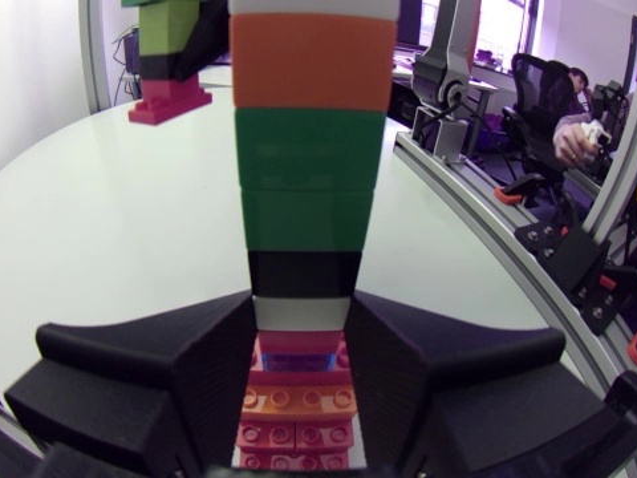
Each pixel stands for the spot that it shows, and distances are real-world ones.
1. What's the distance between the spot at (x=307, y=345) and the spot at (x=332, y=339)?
1.0cm
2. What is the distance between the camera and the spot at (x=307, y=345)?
11.1cm
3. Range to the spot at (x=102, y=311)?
21.4cm
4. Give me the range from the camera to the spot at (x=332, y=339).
10.9cm
